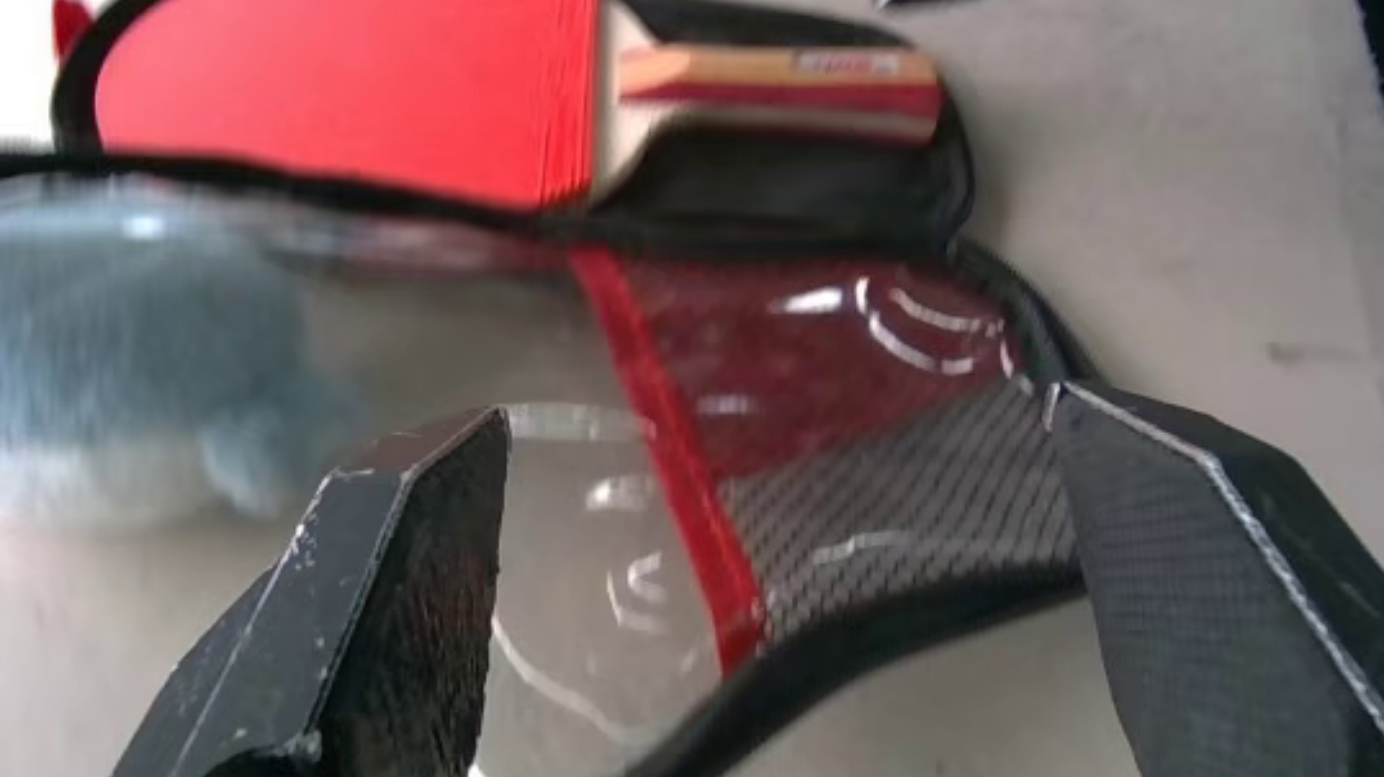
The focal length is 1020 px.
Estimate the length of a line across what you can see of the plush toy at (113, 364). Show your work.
Real size ≈ 6.5 cm
Edges: (113, 189), (113, 523)
Size in pixels = 523 - 189 = 334 px
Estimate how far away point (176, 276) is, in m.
0.187
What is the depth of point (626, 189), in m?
0.275
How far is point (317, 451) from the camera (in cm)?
20.4
